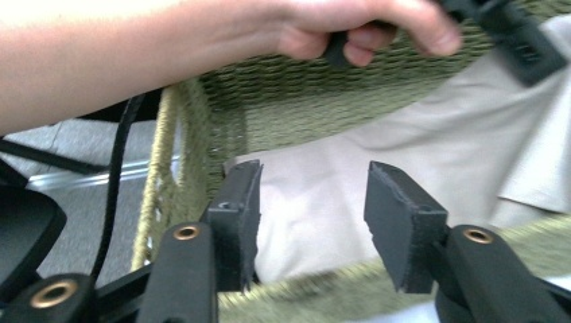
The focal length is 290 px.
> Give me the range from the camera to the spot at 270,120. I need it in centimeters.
34.6 centimeters
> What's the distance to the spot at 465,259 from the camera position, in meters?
0.058 meters
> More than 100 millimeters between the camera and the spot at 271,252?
yes
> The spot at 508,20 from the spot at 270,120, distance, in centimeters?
23.6 centimeters
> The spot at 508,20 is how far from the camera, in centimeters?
15.8 centimeters
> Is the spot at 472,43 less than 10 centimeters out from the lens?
no
